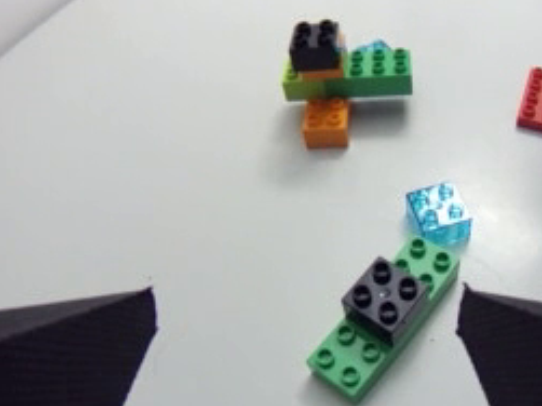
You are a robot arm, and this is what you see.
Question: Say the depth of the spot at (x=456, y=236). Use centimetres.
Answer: Approximately 27.5 cm.

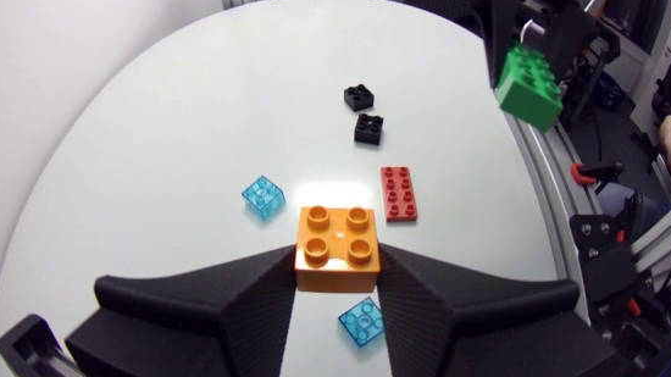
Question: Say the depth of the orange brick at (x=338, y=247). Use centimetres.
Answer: Approximately 10.6 cm.

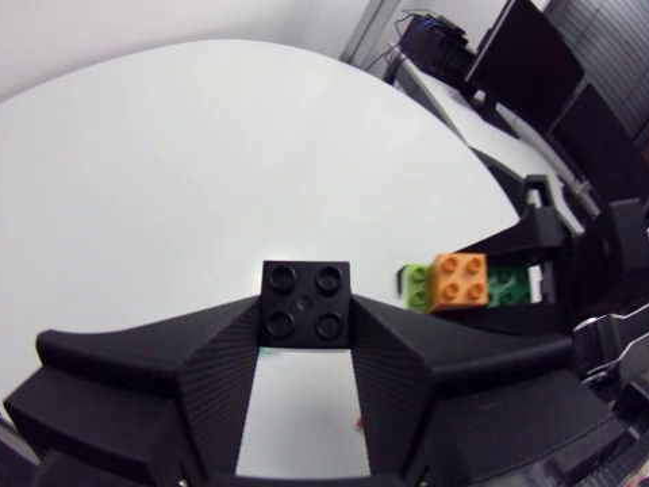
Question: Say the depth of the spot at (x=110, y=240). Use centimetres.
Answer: Approximately 25.1 cm.

